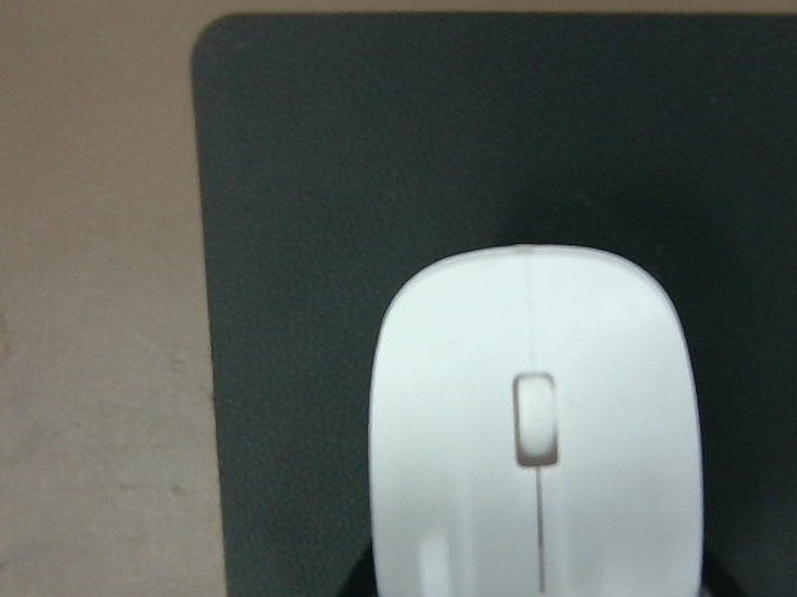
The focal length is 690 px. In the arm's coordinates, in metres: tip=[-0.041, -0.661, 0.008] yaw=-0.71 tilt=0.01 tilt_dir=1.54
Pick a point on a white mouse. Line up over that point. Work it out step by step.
White mouse: pixel (535, 509)
Going straight down, the gripper lands at: (529, 563)
Error right in the picture ≈ 0.001 m
Error up in the picture ≈ 0.025 m
Picture right, in the arm's axes = (cos(yaw), sin(yaw)) = (cos(-0.71), sin(-0.71)) = (0.758, -0.652)
Picture up, in the arm's axes = (-sin(yaw), cos(yaw)) = (0.652, 0.758)
Move = error right × picture right + error up × picture up = 0.001 × (0.758, -0.652) + 0.025 × (0.652, 0.758) = (0.017, 0.018) m
Target = tip + move = (-0.041, -0.661) + (0.017, 0.018) = (-0.024, -0.643) m
Length of the move = √(0.017² + 0.018²) = 0.025 m
Lined up already (within 0.02 m)? 0.025 ≥ 0.02, so no
